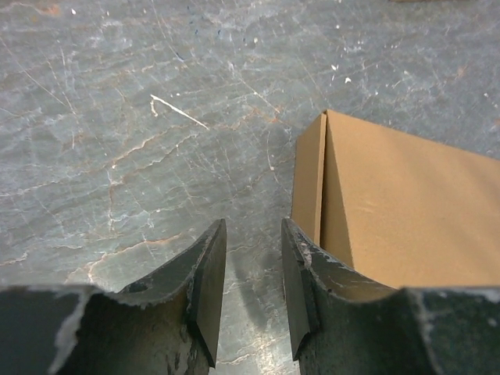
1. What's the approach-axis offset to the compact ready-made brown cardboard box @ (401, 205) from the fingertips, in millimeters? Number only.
72
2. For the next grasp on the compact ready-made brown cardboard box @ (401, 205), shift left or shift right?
right
